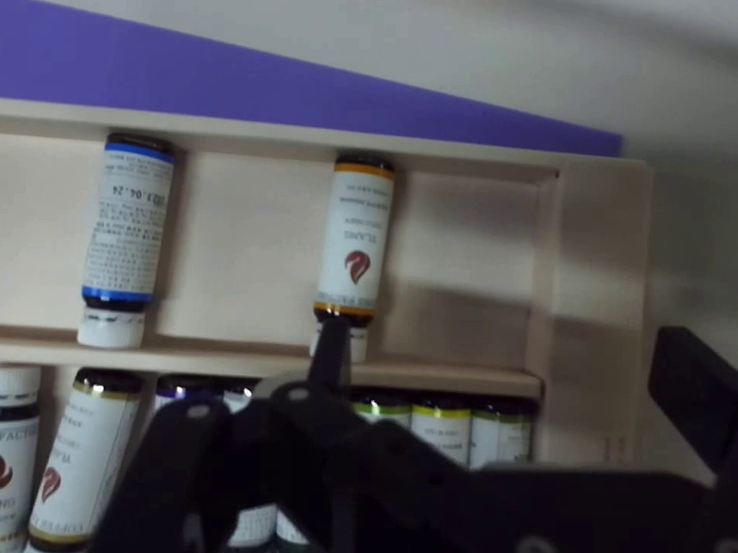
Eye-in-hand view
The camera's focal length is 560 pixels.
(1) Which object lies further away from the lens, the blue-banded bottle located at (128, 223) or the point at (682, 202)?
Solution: The more distant is the point at (682, 202).
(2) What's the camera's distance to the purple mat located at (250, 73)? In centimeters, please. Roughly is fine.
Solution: Its depth is about 23 centimeters.
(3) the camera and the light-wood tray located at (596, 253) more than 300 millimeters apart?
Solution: No.
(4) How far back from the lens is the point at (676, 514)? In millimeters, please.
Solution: It's roughly 84 millimeters from the lens.
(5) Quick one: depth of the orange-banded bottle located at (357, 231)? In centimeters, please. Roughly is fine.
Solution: It's about 22 centimeters away.
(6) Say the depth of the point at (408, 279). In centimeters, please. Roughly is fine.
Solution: Approximately 23 centimeters.
